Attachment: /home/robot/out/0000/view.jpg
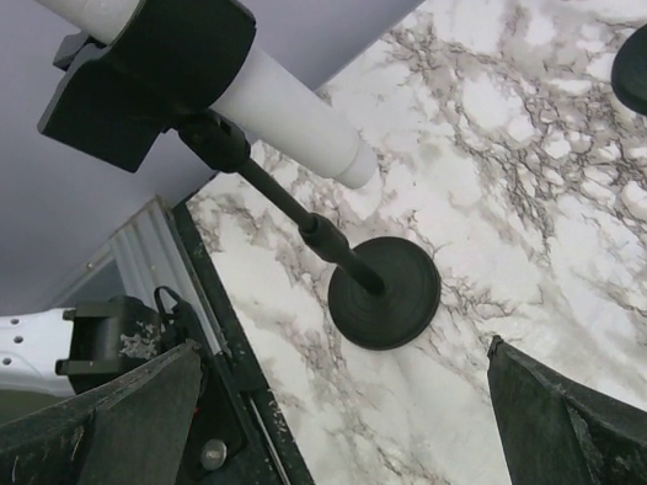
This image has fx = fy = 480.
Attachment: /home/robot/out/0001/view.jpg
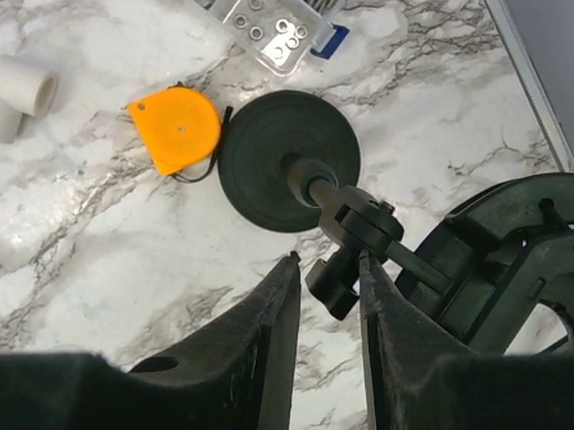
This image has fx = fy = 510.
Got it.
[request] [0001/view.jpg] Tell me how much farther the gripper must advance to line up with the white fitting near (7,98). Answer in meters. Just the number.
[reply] 0.181
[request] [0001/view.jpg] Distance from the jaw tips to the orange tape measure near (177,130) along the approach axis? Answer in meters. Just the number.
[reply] 0.191
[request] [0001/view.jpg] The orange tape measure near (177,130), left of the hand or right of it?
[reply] left
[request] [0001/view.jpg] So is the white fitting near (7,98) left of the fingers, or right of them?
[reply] left
